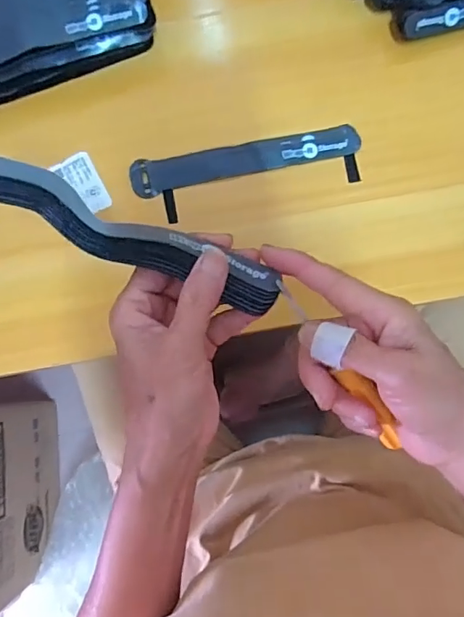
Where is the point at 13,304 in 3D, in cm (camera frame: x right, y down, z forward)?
(-19.9, -0.4, 43.4)

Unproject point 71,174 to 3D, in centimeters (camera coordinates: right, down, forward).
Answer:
(-14.5, -12.1, 43.5)

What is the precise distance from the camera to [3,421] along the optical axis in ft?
2.344

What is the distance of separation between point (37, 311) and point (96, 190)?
0.124 m

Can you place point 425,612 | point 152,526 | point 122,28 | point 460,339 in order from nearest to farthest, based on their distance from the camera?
point 425,612 < point 152,526 < point 122,28 < point 460,339

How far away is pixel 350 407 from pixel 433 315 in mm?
308

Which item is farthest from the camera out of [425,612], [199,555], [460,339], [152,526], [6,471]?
[6,471]

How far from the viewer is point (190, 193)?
430 mm

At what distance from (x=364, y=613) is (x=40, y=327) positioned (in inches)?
13.77

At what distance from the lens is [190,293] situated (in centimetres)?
24.1

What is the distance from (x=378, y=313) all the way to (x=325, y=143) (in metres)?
0.222

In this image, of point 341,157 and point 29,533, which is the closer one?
point 341,157

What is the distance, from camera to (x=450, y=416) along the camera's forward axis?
242mm

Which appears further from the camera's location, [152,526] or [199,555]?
[199,555]

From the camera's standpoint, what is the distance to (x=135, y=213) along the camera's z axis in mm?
424

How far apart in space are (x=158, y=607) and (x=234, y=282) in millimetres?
200

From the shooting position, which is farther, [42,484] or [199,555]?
[42,484]

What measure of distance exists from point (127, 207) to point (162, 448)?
0.249m

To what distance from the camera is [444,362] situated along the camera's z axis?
0.800ft

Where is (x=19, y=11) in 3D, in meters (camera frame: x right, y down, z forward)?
(-0.189, -0.264, 0.429)

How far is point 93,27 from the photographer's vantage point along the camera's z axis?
409mm

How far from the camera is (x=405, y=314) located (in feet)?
0.843

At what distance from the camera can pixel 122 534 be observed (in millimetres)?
263
